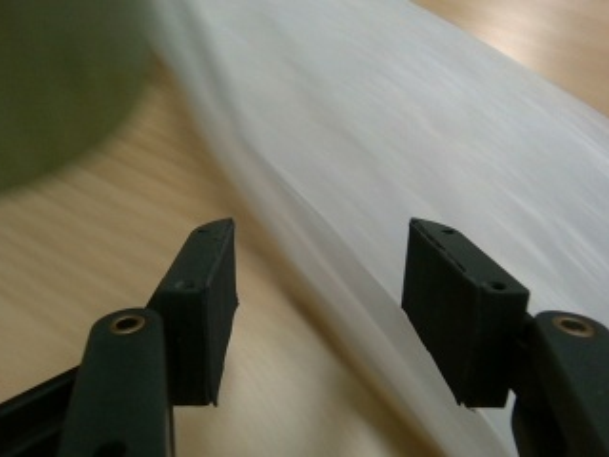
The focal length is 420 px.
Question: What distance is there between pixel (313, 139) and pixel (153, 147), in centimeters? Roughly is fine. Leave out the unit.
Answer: 7

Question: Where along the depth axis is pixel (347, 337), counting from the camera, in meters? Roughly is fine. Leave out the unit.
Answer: 0.14

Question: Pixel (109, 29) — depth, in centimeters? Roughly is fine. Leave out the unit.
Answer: 15

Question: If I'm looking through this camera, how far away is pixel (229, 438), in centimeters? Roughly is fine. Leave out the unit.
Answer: 11

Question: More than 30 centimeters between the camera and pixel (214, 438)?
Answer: no

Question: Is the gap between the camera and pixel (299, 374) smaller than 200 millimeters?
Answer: yes

